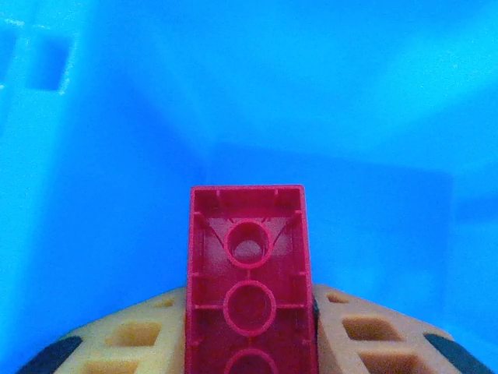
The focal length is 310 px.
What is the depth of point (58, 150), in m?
0.06
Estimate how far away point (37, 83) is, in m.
0.06
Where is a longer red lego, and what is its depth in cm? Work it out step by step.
Location: (250, 323)
Edge pixels: (187, 279), (310, 279)
Span in the image = 310 - 187 = 123 px
Real span ≈ 3.1 cm
Distance from the camera = focal length · real span / span in the image = 310 · 3.1 / 123 = 7.8 cm
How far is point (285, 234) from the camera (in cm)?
8.9
